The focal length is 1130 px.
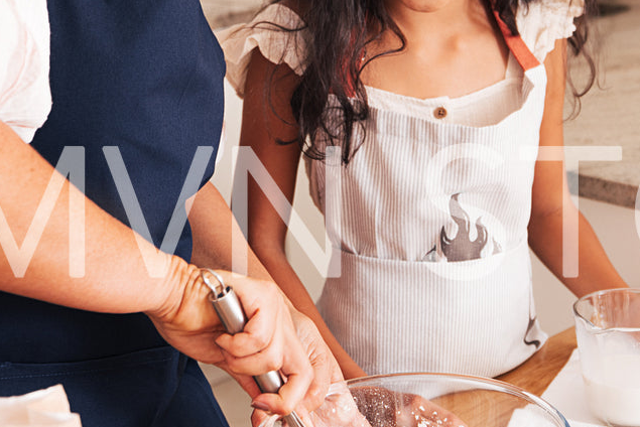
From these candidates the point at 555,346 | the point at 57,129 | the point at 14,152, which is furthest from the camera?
the point at 555,346

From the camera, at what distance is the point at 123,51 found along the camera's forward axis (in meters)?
0.77

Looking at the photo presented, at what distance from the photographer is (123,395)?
2.94 feet

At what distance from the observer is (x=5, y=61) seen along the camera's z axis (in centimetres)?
63

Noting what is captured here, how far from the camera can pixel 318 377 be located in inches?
33.3

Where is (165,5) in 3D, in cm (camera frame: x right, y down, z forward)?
(-10, -14, 79)

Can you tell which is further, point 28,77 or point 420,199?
point 420,199

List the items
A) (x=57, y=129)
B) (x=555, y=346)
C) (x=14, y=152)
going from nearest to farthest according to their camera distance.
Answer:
(x=14, y=152)
(x=57, y=129)
(x=555, y=346)

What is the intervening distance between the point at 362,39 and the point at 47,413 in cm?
74

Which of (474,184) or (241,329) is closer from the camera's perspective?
(241,329)

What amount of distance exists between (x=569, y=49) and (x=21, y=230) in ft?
2.89

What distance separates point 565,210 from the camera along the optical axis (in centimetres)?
128

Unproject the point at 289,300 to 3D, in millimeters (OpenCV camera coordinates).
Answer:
(-29, 86, 1120)

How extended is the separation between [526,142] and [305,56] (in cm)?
26

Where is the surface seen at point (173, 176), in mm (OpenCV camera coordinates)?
(-108, -27, 853)

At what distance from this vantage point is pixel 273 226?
1.26 metres

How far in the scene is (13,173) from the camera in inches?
25.1

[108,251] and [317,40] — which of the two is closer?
[108,251]

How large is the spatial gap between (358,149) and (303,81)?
0.09m

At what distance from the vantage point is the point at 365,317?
1227 mm

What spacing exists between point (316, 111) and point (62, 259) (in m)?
0.57

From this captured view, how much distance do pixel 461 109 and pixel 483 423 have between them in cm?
47

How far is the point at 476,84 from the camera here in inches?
48.4
